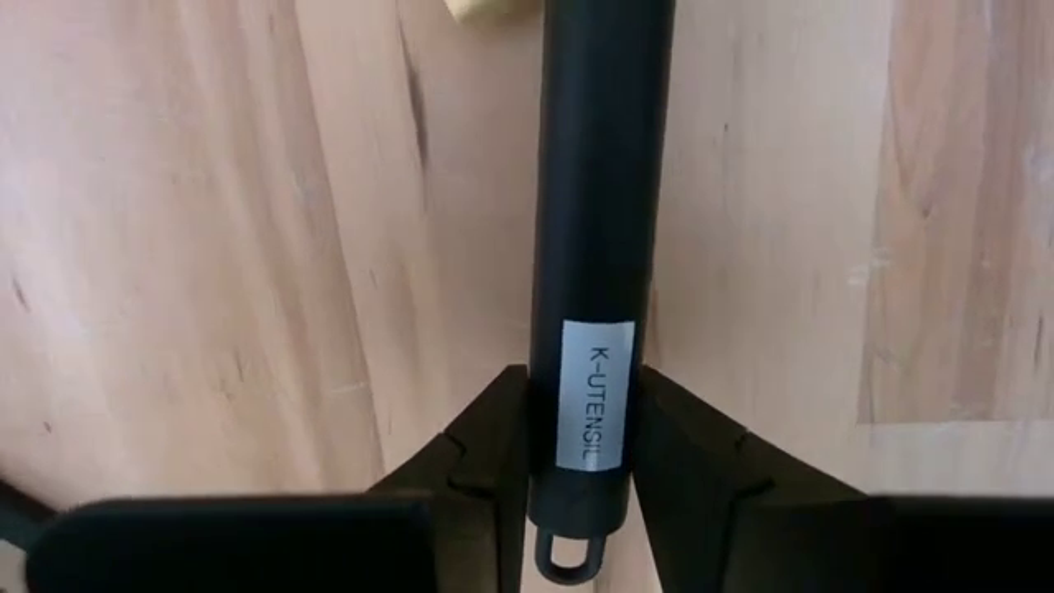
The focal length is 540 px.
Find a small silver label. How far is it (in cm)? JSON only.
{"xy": [598, 343], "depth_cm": 8.9}
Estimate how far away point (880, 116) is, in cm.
10.2
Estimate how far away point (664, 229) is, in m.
0.11
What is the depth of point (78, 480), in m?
0.15
